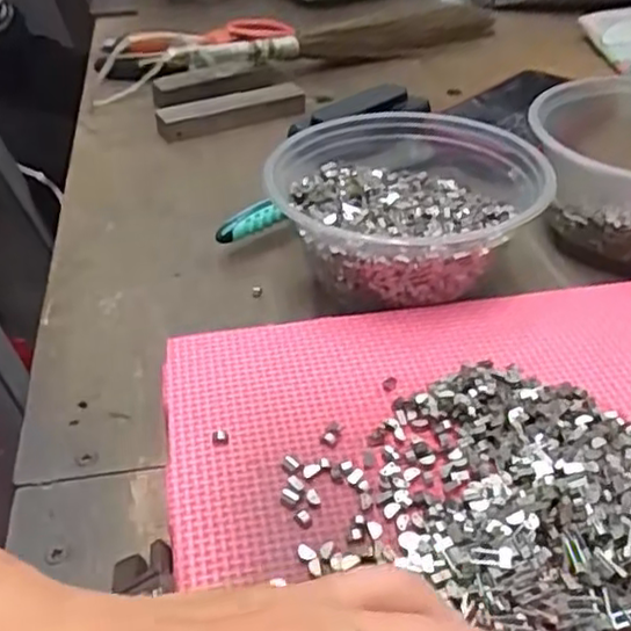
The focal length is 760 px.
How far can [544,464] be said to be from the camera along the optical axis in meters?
0.27

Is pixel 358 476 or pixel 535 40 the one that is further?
pixel 535 40

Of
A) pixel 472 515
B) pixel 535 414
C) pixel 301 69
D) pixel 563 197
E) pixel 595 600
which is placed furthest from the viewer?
pixel 301 69

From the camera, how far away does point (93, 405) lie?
1.087ft

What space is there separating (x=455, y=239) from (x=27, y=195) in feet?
2.12

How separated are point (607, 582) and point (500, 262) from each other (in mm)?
195

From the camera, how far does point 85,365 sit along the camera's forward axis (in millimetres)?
353

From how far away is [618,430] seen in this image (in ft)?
0.94

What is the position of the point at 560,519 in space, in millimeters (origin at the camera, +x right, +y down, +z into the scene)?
(80, 67, 249)

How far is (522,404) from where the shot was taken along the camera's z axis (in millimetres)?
294

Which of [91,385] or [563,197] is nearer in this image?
[91,385]

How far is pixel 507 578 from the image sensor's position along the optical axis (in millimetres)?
235

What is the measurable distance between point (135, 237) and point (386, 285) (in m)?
0.17

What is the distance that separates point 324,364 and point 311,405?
0.093 ft

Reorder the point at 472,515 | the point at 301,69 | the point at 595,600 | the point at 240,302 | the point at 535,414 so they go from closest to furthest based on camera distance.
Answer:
the point at 595,600 < the point at 472,515 < the point at 535,414 < the point at 240,302 < the point at 301,69

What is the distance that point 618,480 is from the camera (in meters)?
0.26

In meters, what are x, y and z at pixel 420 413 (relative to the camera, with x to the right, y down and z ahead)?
(0.041, 0.038, 0.296)

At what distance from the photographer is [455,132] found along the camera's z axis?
421 mm

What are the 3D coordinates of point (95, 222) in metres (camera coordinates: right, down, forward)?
(-0.132, -0.056, 0.458)

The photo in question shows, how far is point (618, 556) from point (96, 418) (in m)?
0.21

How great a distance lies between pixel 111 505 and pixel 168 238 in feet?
0.61

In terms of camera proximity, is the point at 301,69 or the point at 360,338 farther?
the point at 301,69

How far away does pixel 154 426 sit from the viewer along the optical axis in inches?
12.50
